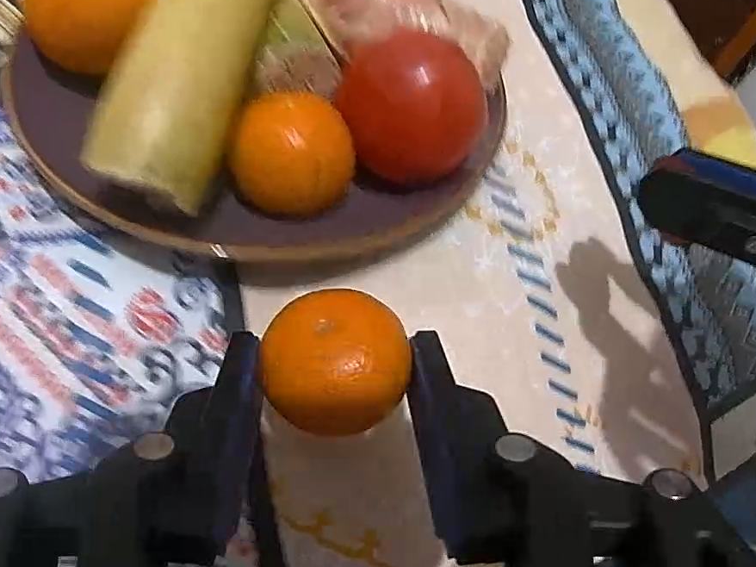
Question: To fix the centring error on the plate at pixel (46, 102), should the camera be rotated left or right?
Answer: Left

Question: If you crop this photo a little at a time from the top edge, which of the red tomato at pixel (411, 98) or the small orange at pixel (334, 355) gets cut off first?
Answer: The red tomato

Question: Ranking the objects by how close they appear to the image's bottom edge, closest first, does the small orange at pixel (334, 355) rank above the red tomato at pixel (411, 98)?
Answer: Yes

